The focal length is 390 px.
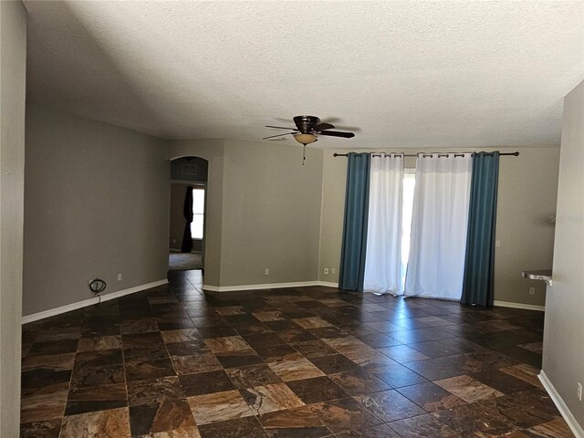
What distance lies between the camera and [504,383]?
3402 millimetres

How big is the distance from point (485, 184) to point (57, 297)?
20.5ft

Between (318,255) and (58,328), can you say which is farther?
(318,255)

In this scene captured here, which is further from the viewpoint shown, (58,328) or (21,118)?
(58,328)

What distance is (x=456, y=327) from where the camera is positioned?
502cm

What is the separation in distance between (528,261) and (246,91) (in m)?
5.09

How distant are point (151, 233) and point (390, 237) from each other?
4.01 meters

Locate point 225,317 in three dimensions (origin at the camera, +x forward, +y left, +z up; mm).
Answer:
(5035, 849, -1259)

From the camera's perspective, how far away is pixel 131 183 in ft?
19.7

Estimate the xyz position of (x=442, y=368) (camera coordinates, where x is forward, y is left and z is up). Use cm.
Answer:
(370, -142, -141)

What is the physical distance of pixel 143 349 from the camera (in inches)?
152

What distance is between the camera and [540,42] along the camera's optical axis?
232 centimetres

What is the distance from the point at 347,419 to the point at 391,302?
3662 mm

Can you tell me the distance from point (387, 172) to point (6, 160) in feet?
18.6

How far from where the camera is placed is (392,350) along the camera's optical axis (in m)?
4.11

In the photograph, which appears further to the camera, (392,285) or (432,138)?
(392,285)

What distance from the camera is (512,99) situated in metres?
3.54

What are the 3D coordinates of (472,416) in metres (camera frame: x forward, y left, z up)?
(2.82, -1.30, -1.42)

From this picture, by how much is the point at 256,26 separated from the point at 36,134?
139 inches

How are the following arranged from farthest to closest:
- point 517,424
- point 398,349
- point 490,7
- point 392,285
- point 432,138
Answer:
point 392,285, point 432,138, point 398,349, point 517,424, point 490,7

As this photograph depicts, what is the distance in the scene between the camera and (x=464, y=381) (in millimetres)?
3412

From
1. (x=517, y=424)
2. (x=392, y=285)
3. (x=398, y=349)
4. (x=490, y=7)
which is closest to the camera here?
(x=490, y=7)

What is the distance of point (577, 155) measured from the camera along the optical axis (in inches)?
114
